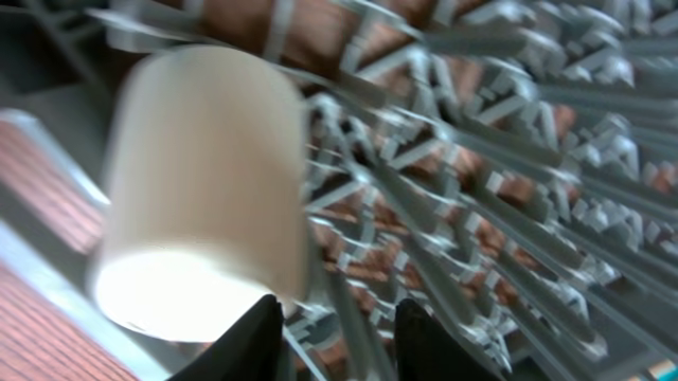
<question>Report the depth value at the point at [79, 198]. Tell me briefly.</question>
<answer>7 in.</answer>
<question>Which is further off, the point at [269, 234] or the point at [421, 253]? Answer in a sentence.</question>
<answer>My answer is the point at [421, 253].</answer>
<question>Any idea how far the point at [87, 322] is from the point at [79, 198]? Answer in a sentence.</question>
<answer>It's about 4 in.</answer>
